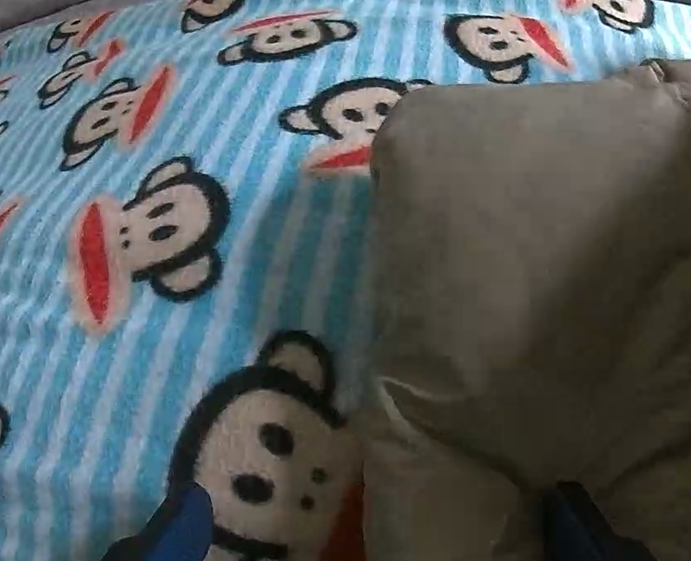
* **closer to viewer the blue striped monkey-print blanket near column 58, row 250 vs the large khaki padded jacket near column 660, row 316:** The large khaki padded jacket
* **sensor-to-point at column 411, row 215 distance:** 14 cm
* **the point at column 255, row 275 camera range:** 18 cm
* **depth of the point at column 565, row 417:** 11 cm
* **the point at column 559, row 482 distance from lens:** 11 cm
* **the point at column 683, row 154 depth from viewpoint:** 13 cm
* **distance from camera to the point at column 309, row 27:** 30 cm
